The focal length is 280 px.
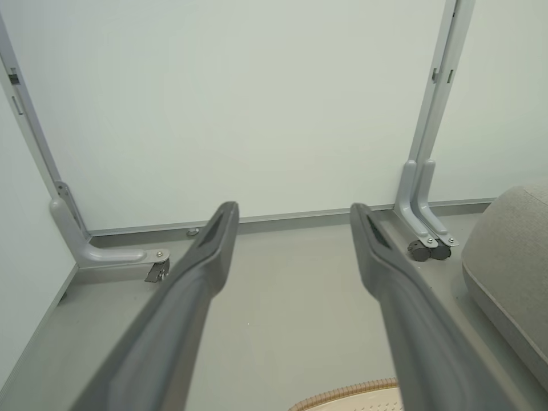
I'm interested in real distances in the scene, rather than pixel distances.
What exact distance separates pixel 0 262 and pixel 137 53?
46.2 centimetres

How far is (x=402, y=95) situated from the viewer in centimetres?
71.7

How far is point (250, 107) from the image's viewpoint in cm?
67.6

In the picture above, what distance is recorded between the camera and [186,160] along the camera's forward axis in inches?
28.44

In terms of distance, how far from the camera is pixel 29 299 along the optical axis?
0.52m

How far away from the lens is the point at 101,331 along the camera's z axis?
0.63 m

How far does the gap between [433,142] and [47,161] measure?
3.328 ft

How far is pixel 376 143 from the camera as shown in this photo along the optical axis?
784mm

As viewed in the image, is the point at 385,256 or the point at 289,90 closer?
the point at 385,256

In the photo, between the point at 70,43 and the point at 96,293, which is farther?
the point at 96,293

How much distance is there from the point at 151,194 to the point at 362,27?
67.1 cm

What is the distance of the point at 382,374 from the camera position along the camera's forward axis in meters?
0.54

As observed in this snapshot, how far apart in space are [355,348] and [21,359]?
625 mm

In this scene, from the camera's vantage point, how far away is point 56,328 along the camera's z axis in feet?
2.08

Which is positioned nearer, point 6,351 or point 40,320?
point 6,351

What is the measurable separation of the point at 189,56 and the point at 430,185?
77.7 centimetres

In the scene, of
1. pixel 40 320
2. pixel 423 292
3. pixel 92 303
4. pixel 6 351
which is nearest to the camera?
pixel 423 292

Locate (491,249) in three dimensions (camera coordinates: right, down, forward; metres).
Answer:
(0.443, 0.091, 0.541)

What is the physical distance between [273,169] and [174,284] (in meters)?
0.72

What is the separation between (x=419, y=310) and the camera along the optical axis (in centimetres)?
6.6

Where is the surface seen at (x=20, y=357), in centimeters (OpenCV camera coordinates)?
(-44.0, 26.5, 48.4)

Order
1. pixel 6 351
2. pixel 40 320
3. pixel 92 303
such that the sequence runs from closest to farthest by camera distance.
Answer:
pixel 6 351, pixel 40 320, pixel 92 303

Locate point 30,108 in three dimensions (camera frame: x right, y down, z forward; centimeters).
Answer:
(-52.1, -20.7, 59.1)
